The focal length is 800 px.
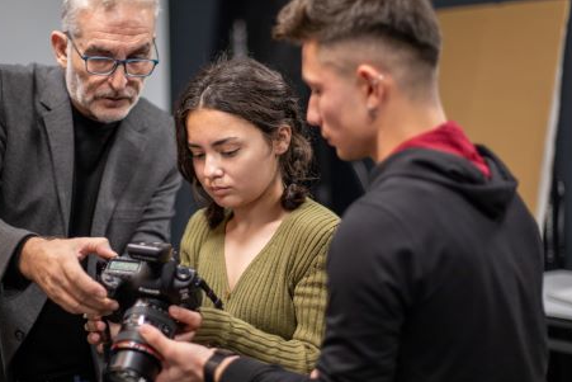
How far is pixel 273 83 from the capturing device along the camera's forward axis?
1.57m

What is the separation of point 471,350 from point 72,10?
3.58 feet

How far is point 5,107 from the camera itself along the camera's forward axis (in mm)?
1672

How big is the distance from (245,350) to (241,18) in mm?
3106

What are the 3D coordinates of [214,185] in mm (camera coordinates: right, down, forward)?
(-134, -10, 1513)

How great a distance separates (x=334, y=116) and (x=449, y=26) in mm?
3296

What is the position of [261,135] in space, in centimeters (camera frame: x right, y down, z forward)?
(-5, -11, 154)

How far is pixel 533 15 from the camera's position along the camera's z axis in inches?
153

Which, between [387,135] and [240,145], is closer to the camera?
[387,135]

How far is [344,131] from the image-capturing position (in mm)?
1086

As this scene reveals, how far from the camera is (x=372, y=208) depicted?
992 mm

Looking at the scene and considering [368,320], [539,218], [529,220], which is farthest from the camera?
[539,218]

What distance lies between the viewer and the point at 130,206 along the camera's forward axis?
1.75m

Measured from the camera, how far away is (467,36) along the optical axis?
4.09 metres

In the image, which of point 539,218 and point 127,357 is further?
point 539,218

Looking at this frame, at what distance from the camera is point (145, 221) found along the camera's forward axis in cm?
179

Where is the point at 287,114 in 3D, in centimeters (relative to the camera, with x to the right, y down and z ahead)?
(0, -15, 159)

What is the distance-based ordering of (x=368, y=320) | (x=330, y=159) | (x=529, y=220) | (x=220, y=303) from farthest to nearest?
1. (x=330, y=159)
2. (x=220, y=303)
3. (x=529, y=220)
4. (x=368, y=320)

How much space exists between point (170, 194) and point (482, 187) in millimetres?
968

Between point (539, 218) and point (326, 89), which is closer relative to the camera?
point (326, 89)

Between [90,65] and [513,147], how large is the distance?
2653 mm

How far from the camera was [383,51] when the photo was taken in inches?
41.6

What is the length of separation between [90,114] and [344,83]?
83 cm
